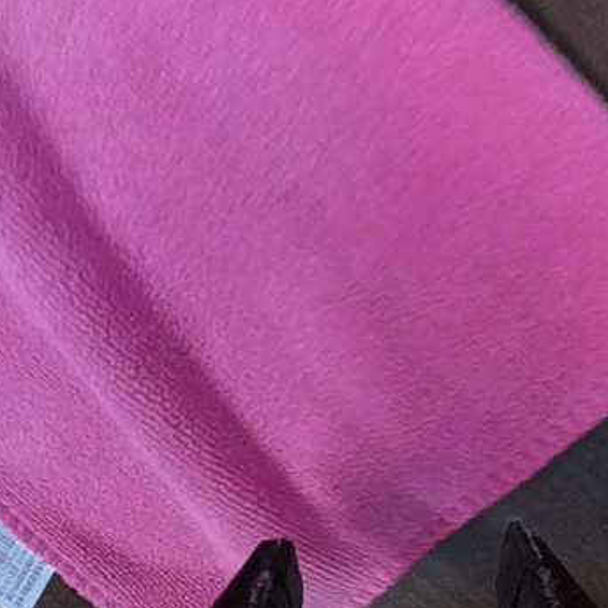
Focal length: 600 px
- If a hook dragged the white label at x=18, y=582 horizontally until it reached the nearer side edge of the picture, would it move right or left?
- left
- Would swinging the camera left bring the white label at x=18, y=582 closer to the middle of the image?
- yes
